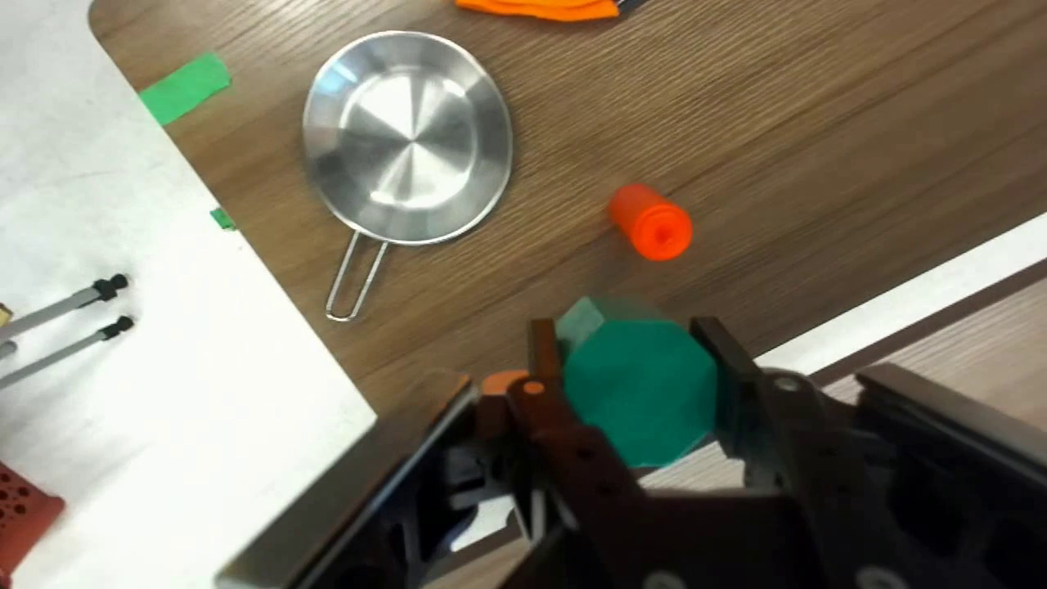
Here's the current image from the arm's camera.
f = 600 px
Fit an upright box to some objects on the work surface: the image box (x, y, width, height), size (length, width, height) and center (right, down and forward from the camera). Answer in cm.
1. orange cylinder: [609, 184, 85, 77], [3.4, 3.1, 9.8], [7.7, -5.1, 39.0] cm
2. small metal pan: [303, 31, 210, 290], [17.3, 13.4, 2.1], [-7.5, -8.3, 41.1] cm

